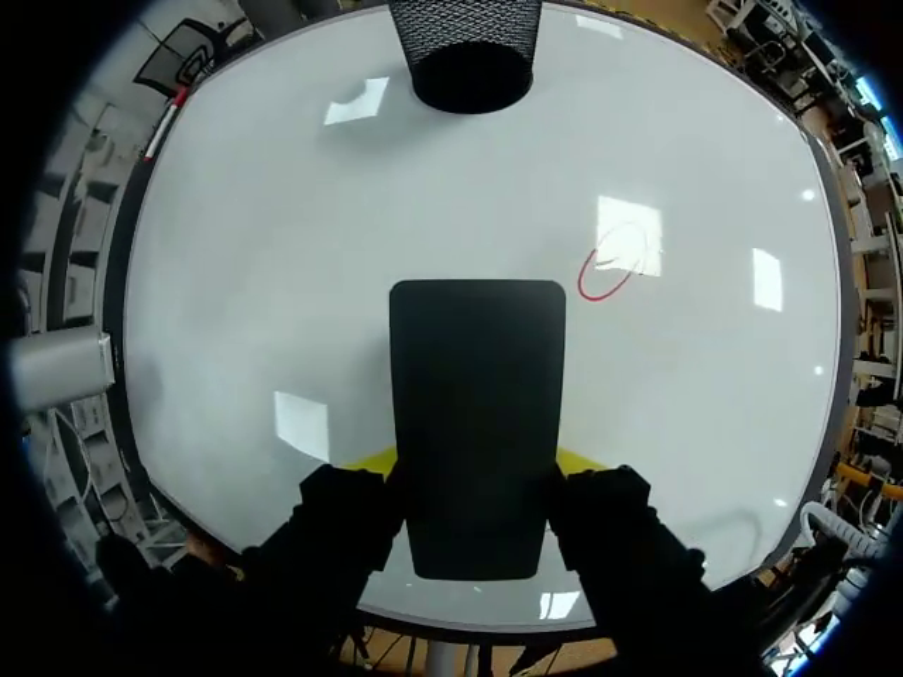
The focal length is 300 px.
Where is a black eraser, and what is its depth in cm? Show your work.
Pixel: (477, 422)
Edges: (395, 430), (558, 430)
Size in pixels = 558 - 395 = 163 px
Physical size ~ 4.9 cm
Depth = focal length * physical size / size in pixels = 300 * 4.9 / 163 = 9.0 cm
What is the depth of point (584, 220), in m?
0.15
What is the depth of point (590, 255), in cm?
14.9
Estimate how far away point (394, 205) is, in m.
0.15
